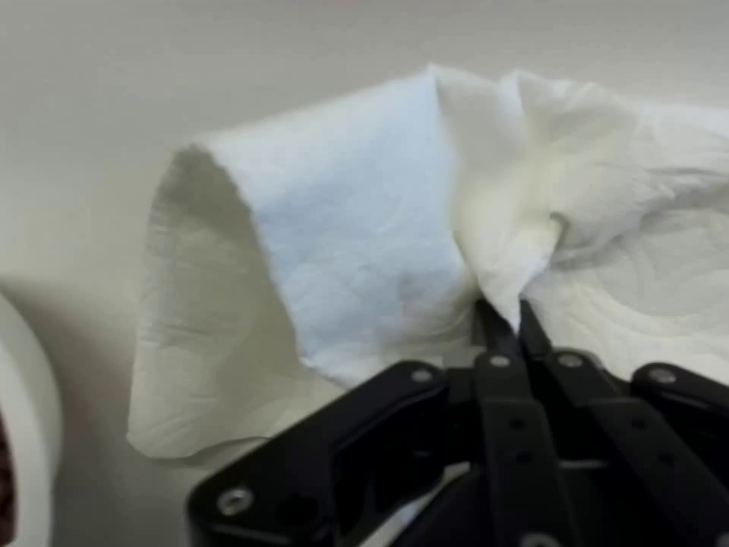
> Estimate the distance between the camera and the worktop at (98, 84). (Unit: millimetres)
180
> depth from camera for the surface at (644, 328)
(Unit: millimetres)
161
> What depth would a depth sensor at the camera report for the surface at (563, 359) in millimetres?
126
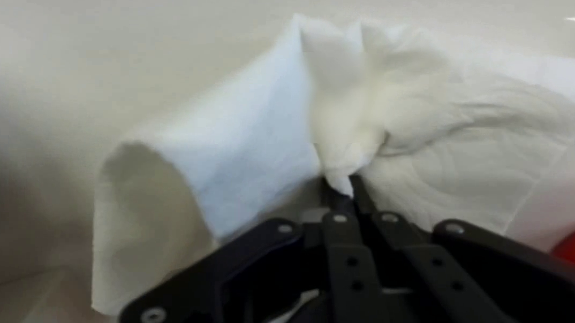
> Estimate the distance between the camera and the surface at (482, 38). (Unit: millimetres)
153
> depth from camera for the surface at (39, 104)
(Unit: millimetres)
155
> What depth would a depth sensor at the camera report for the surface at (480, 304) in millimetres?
83
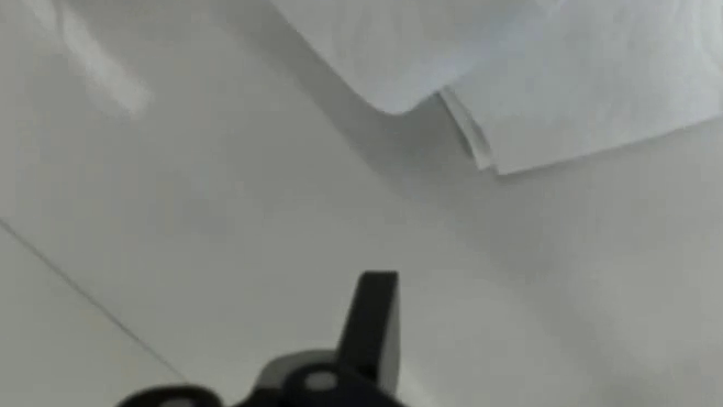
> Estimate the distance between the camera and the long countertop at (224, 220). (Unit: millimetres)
324
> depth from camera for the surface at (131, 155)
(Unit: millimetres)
313
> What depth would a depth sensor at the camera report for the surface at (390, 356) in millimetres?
139
